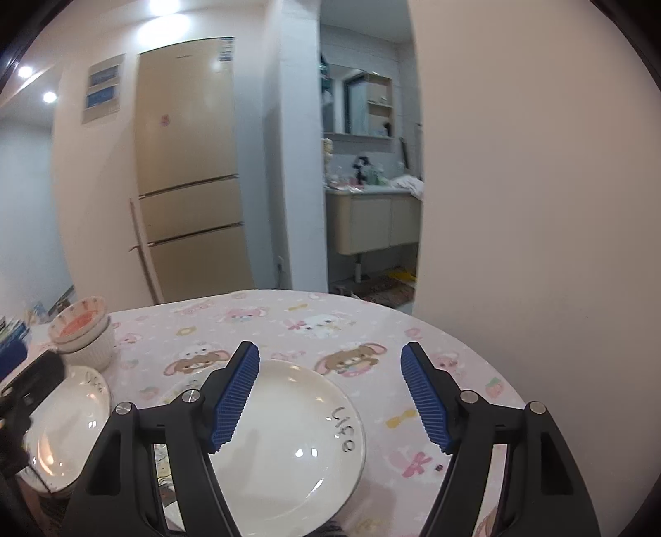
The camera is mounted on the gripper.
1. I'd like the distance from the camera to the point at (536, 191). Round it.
Approximately 25 centimetres.
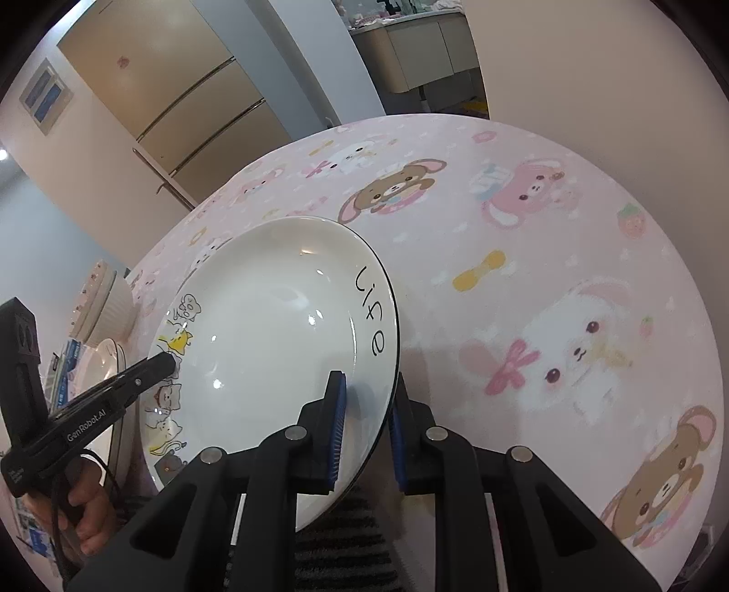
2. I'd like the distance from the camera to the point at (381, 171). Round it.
Approximately 23 centimetres.
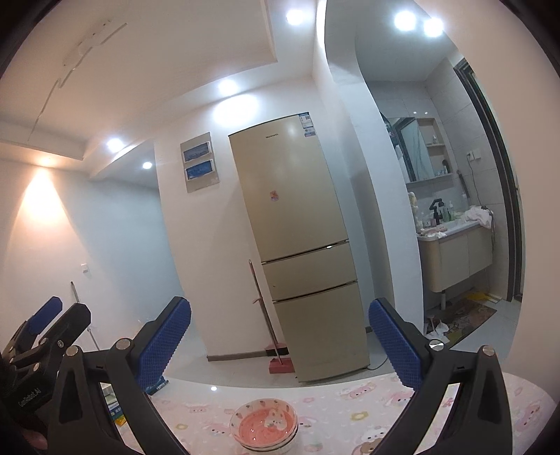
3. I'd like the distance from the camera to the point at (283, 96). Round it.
Approximately 164 centimetres.
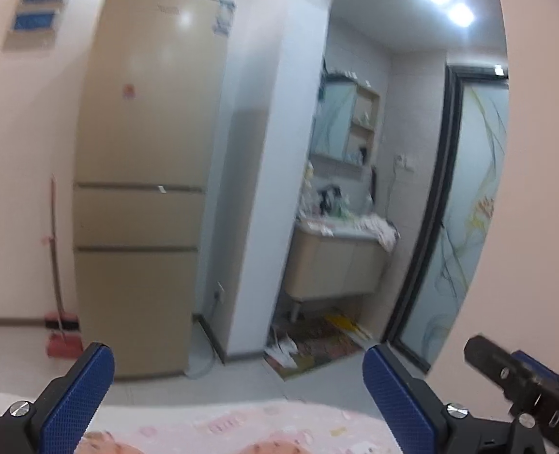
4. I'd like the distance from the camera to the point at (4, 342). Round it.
Approximately 103 centimetres.
